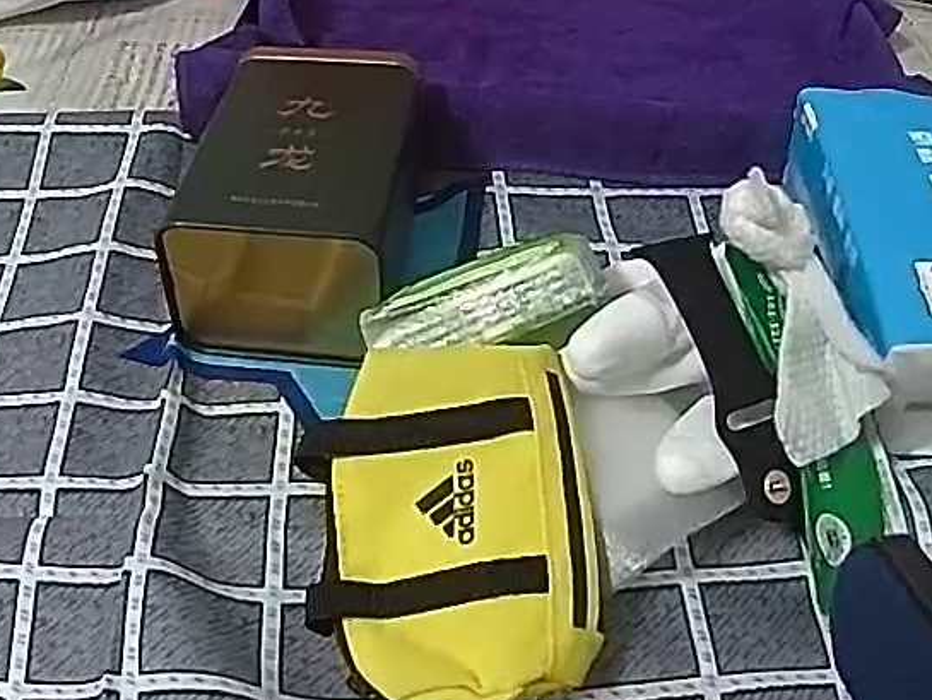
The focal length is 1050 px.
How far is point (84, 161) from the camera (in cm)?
46.4
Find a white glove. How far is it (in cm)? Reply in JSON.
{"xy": [642, 350], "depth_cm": 29.7}
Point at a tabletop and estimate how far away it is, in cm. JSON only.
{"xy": [4, 350], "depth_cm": 38.6}
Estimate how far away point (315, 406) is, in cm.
36.9
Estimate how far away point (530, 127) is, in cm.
45.4
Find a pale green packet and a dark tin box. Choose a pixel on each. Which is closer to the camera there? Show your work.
Pale green packet: pixel (486, 298), depth ≈ 32.1 cm
Dark tin box: pixel (289, 195), depth ≈ 36.1 cm
Depths: 32.1 < 36.1
Closer: pale green packet
